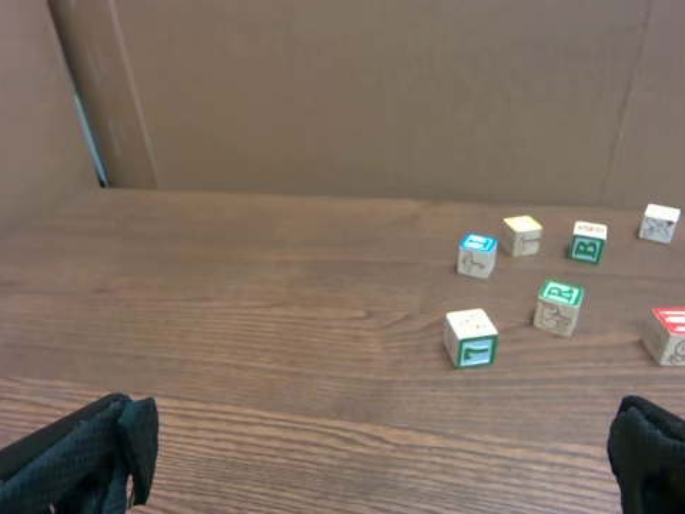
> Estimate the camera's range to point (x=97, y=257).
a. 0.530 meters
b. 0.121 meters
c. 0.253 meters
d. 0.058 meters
a.
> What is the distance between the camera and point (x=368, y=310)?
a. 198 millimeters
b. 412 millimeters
b.
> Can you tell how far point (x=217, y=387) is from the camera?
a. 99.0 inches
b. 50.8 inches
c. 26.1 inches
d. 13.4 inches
d.
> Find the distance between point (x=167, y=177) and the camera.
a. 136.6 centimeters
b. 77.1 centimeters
b.
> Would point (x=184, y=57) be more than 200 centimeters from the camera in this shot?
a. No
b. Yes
a.
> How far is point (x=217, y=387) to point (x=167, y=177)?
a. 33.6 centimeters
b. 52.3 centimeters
b.
